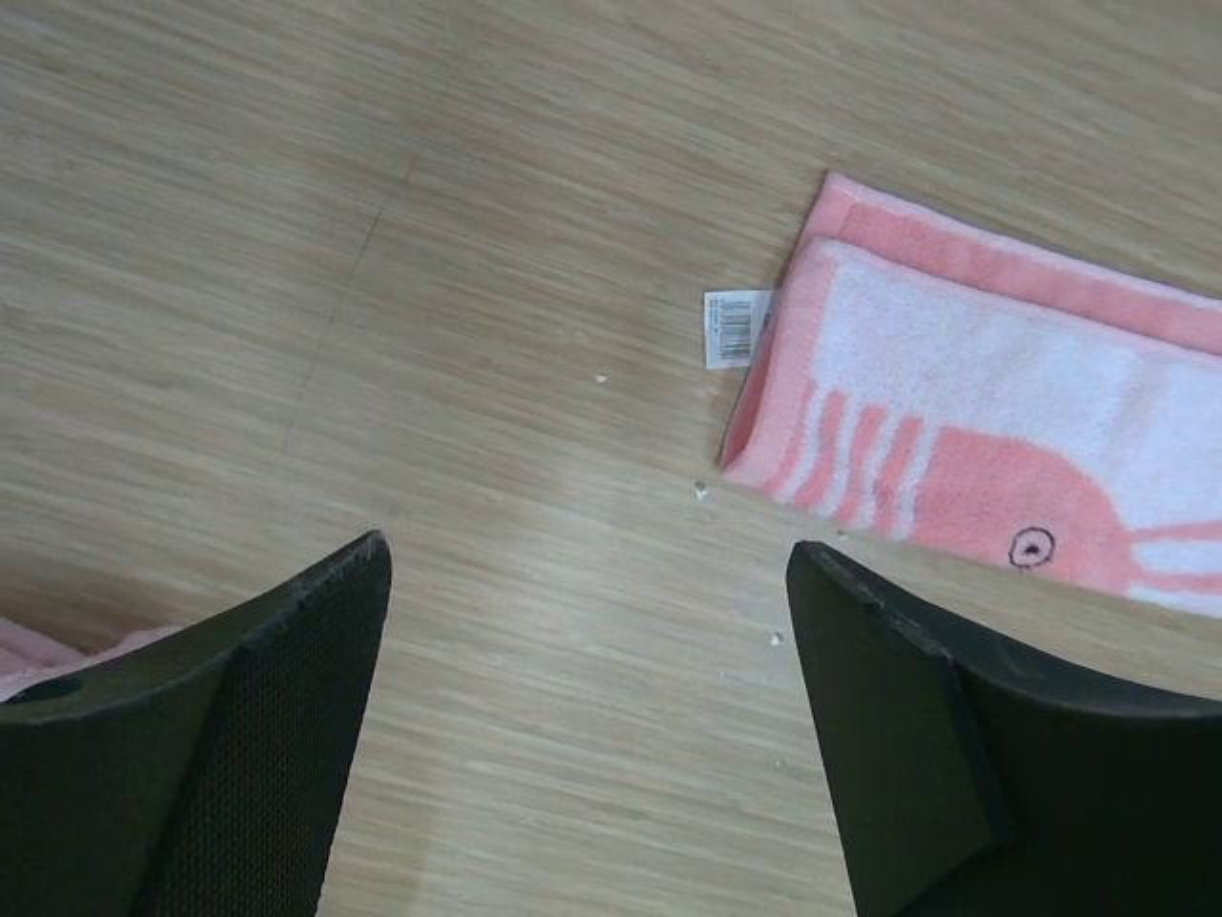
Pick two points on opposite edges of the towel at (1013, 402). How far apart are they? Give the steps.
True size ≈ 12.8 cm
Edges: (964, 554), (1060, 258)
Apparent size = √((1060 - 964)² + (554 - 258)²) = 311 px
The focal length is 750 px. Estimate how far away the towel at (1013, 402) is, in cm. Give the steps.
Distance = focal length · true size / apparent size = 750 · 12.8 / 311 = 30.9 cm
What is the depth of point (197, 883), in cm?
7.8
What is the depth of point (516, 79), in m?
0.278
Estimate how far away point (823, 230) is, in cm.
29.3
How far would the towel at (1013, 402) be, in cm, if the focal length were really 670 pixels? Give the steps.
Distance = focal length · true size / apparent size = 670 · 12.8 / 311 = 27.6 cm
